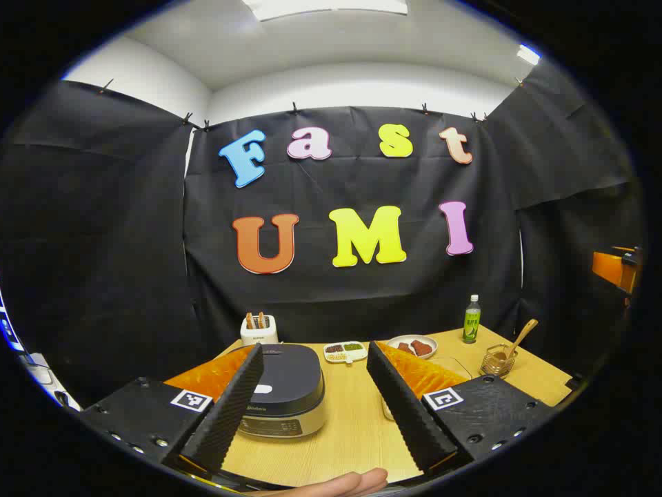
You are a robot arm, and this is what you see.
| the white toaster near (x=261, y=334) distance from the rice cooker near (x=285, y=393) | 15.2 in |
| straight-line distance the spot at (x=452, y=319) to the divided dish near (x=345, y=351) | 22.7 in |
| the white toaster near (x=261, y=334) distance from viewpoint | 24.6 in |
| d(the spot at (x=374, y=255), the spot at (x=265, y=177)) | 26.3 in |
| the spot at (x=374, y=255) or the rice cooker near (x=285, y=393) farther away | the spot at (x=374, y=255) |
| camera depth of the spot at (x=452, y=319) | 36.0 in |
| the divided dish near (x=345, y=351) distance from viewpoint | 28.5 in |
